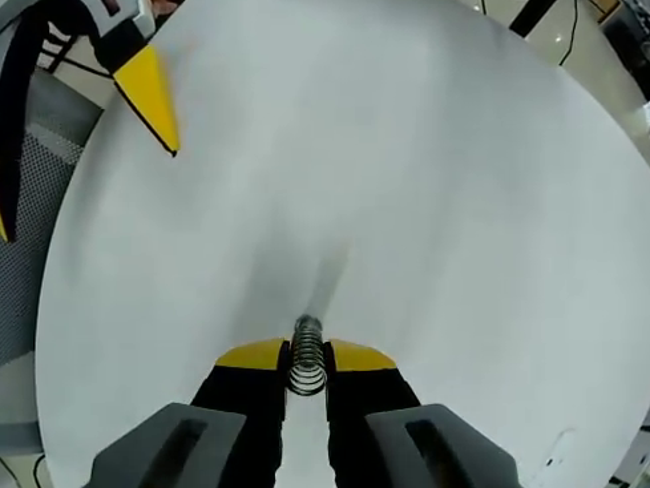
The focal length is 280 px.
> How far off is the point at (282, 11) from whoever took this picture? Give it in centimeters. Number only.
19.6
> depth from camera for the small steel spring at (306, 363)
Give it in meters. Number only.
0.104
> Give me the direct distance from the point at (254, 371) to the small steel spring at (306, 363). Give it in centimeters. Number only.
2.7
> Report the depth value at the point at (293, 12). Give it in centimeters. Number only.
19.6
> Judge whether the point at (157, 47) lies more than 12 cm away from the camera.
yes
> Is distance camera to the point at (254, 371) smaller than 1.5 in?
no
